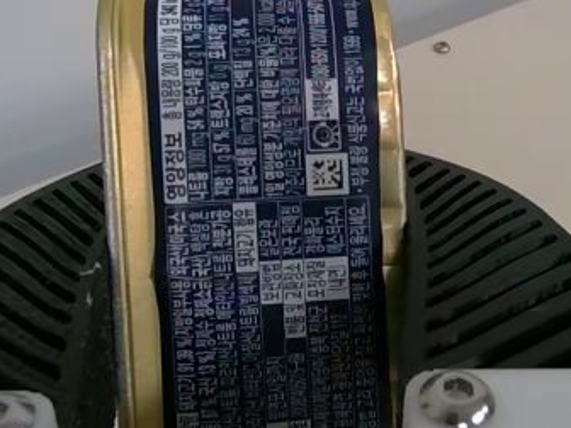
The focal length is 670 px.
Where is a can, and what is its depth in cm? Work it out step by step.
Pixel: (254, 131)
Endpoints: (110, 246), (402, 229)
Span in pixels = √((402 - 110)² + (246 - 229)²) = 292 px
Real span ≈ 4.5 cm
Distance from the camera = focal length · real span / span in pixels = 670 · 4.5 / 292 = 10.3 cm
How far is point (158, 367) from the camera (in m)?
0.10
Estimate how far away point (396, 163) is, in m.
0.11
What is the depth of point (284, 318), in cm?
10.4
